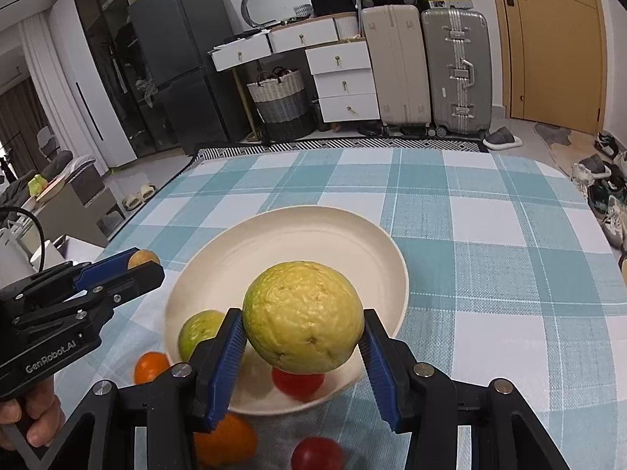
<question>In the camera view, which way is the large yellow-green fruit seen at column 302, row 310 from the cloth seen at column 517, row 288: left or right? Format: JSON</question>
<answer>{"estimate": "left"}</answer>
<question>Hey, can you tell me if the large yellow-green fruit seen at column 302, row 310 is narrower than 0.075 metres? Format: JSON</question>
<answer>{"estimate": true}</answer>
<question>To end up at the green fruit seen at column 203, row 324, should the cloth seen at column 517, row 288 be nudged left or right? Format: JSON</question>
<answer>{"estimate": "left"}</answer>
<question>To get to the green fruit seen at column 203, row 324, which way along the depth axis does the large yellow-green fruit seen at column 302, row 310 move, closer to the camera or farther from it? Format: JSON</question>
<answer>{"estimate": "farther"}</answer>
